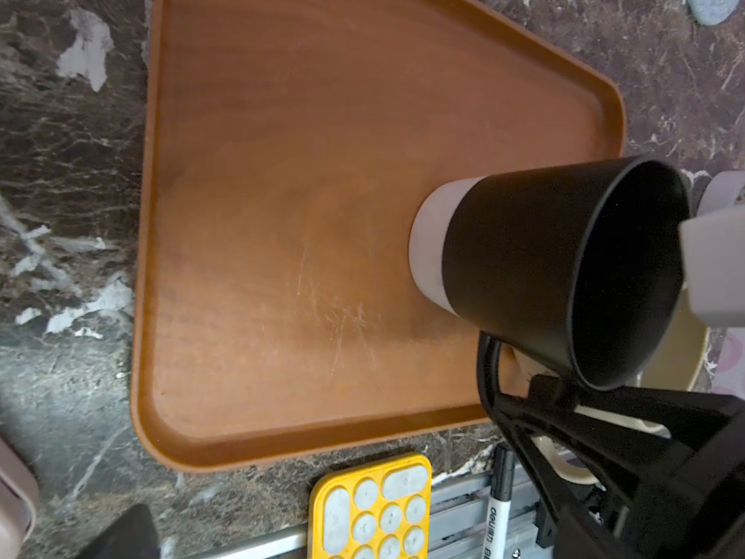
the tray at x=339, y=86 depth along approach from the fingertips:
15 cm
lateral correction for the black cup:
Right
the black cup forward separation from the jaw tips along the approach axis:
8 cm
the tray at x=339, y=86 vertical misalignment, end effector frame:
Up 8 cm
